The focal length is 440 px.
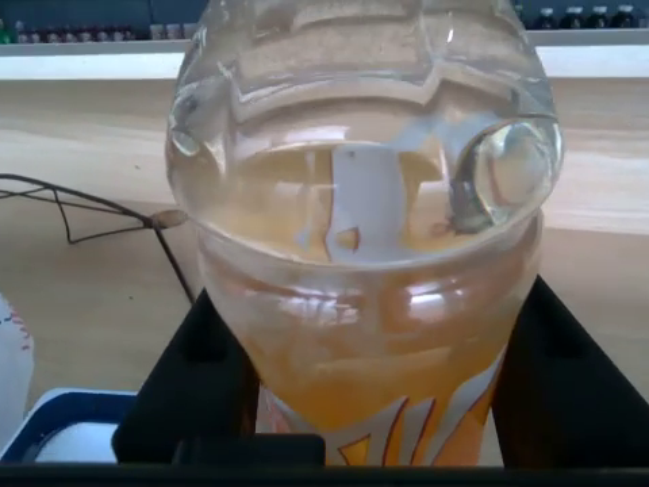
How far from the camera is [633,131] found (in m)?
0.342

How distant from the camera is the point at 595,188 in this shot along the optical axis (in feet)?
1.215

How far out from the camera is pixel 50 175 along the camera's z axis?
0.559m

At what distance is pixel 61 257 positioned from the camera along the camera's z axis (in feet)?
1.392

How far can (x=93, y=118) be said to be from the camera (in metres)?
0.501

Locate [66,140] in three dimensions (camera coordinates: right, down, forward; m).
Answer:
(-0.304, -0.122, 0.528)

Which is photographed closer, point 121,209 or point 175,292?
point 175,292

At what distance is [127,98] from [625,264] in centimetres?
49.6

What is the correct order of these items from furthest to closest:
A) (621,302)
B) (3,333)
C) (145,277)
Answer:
(145,277) > (621,302) > (3,333)

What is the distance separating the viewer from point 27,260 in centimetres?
42.4

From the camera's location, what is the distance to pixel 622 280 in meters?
0.319

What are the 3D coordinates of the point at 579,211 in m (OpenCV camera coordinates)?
(0.225, -0.028, 0.382)

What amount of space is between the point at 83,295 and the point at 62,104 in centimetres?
25.9

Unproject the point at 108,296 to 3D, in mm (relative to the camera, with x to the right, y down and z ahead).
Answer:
(-176, 44, 364)

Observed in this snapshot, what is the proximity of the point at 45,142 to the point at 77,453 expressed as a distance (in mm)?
492

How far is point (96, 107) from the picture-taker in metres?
0.492

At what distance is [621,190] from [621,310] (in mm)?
125

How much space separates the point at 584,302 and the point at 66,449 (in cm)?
31.3

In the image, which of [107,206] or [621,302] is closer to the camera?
[621,302]

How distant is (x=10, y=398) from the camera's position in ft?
0.762

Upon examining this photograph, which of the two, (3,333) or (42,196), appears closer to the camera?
(3,333)

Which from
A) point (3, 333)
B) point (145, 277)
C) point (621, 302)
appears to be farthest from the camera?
point (145, 277)

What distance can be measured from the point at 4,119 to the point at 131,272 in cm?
31.3
